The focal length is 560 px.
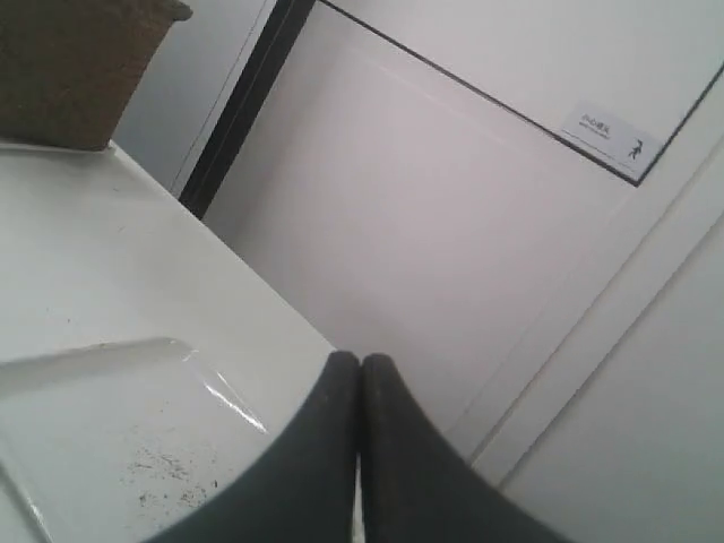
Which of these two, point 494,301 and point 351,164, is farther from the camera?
point 351,164

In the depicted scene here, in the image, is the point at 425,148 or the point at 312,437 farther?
the point at 425,148

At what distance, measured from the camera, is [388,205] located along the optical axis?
3.762 feet

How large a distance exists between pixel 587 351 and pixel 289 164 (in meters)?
0.734

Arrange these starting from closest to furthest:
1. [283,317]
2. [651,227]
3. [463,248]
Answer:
1. [283,317]
2. [651,227]
3. [463,248]

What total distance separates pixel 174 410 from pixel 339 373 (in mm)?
372

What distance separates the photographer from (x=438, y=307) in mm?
1081

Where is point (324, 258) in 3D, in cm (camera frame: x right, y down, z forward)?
(-7.9, 2.2, 121.0)

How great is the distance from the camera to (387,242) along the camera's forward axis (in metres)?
1.142

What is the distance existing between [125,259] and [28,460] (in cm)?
29.1

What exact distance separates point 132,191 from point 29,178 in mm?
137

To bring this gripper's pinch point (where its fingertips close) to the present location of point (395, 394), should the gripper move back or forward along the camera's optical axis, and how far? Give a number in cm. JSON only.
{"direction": "back", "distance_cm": 2.3}

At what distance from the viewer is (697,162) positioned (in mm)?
896

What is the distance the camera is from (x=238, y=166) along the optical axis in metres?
1.348

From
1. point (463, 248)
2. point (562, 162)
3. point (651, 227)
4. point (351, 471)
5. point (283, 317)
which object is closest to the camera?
point (351, 471)

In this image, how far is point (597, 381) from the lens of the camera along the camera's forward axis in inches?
37.17

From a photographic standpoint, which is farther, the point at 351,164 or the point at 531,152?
the point at 351,164

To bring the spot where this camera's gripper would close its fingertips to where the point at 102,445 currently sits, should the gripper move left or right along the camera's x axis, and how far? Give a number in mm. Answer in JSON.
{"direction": "left", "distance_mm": 168}

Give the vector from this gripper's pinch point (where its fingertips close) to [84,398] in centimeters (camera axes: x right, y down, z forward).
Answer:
(-19.2, 7.3, 27.4)

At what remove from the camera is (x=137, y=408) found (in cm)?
41.3

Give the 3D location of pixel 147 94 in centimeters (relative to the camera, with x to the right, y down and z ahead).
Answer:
(-50.0, -36.3, 132.2)

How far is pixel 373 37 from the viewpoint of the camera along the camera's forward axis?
119.0cm

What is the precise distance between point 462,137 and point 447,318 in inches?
13.84

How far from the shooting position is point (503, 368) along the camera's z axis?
39.98 inches

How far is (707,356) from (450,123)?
59.2 cm

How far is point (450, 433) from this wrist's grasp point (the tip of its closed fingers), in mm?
1000

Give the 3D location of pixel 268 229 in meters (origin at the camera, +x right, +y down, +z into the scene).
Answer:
(-0.212, -0.045, 1.289)
